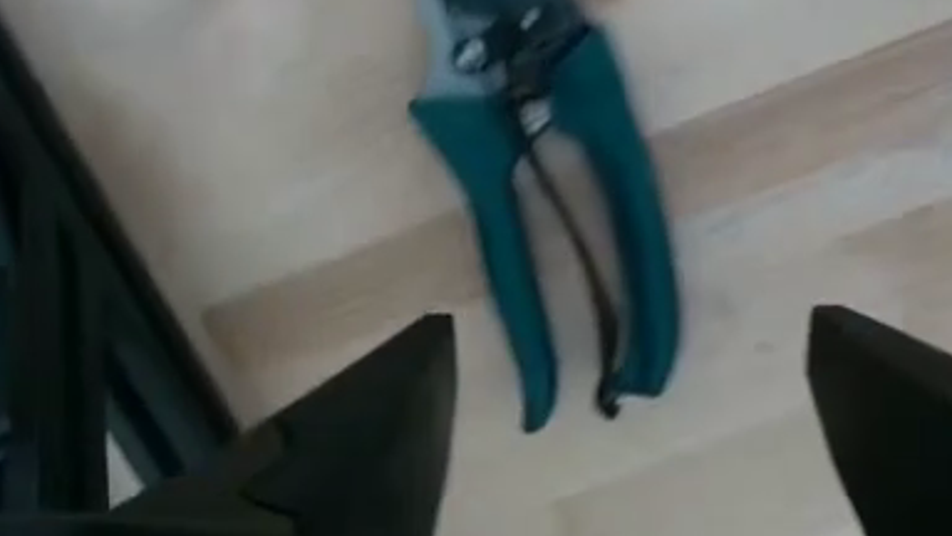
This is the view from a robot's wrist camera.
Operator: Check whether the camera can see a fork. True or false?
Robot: False
